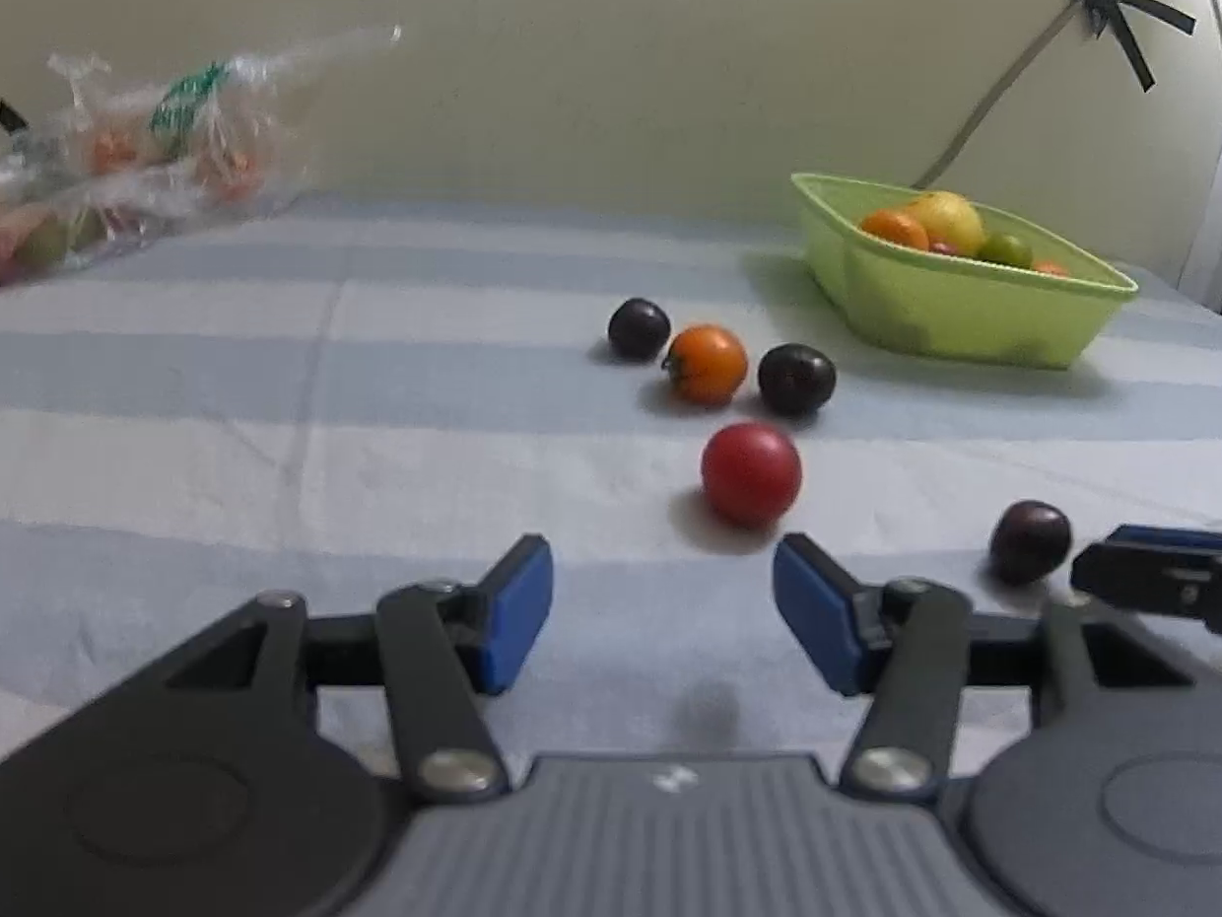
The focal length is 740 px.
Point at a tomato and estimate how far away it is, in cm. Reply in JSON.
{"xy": [704, 364], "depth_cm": 26.3}
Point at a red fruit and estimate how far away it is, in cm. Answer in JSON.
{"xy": [747, 461], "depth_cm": 20.4}
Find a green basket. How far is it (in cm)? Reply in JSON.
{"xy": [906, 302], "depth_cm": 32.0}
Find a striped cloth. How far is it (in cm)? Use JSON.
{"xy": [337, 403], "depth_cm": 23.6}
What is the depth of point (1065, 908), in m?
0.04
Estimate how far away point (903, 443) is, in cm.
26.6
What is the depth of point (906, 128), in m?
0.54
